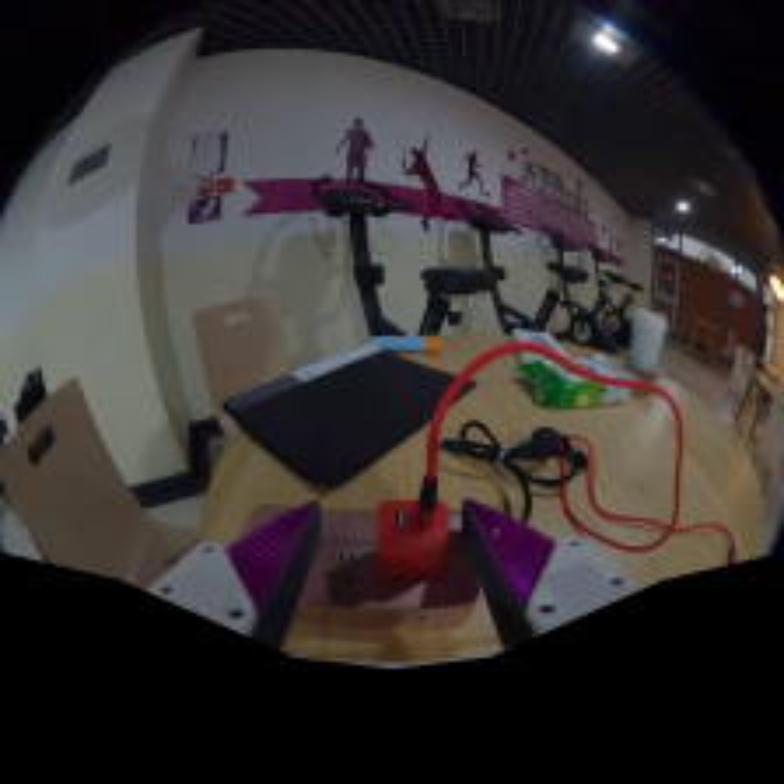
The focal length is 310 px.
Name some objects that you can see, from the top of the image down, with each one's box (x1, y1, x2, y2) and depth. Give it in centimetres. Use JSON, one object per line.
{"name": "black exercise bike", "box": [312, 175, 504, 336], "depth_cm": 127.9}
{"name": "black exercise bike", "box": [542, 228, 620, 354], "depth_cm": 275.3}
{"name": "black exercise bike", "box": [602, 273, 644, 350], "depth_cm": 332.4}
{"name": "beige chair", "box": [192, 294, 290, 434], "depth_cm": 107.0}
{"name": "blue orange marker", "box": [371, 336, 441, 354], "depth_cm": 61.8}
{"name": "black mat", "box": [224, 350, 455, 490], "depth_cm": 36.7}
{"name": "green plastic packet", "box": [518, 360, 634, 410], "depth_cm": 41.9}
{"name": "black coiled cable", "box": [441, 420, 588, 525], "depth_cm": 28.1}

